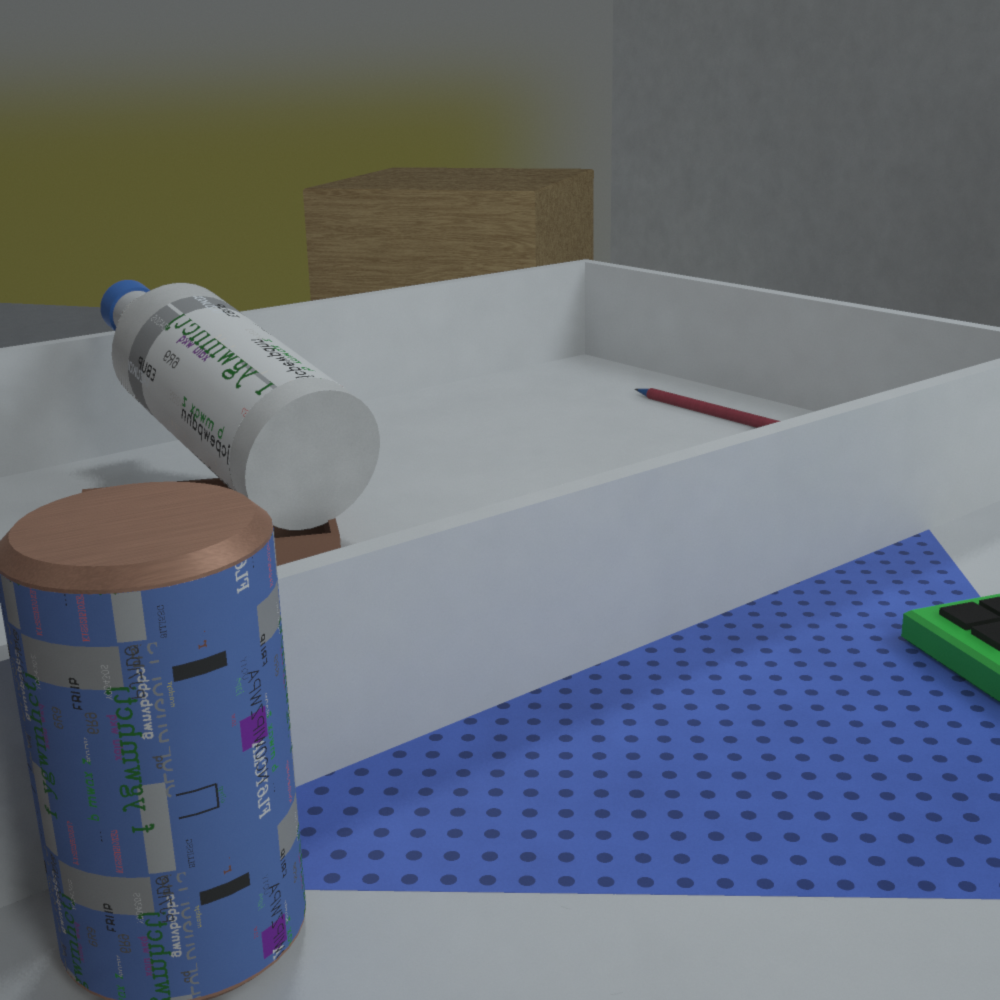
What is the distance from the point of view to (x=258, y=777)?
309 mm

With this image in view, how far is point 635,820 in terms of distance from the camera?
1.285 ft

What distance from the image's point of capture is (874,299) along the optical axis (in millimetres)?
4436

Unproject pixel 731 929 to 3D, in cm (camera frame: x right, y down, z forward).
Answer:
(6.4, 11.8, 34.3)

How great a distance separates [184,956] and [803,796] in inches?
7.87

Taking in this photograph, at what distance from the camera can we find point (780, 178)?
15.595 feet

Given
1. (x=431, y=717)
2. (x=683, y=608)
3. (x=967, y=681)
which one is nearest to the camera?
(x=431, y=717)

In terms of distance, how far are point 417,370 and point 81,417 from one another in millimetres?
242

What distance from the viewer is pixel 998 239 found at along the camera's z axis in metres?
3.92

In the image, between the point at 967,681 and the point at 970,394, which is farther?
the point at 970,394

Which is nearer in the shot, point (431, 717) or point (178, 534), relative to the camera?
point (178, 534)

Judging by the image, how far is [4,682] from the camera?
341 mm

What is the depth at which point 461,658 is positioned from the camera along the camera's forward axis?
0.45 meters

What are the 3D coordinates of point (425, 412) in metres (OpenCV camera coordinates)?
(-0.050, -0.058, 0.831)

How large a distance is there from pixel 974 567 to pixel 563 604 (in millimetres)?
221

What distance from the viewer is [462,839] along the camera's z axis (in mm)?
384

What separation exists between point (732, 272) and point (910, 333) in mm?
4493
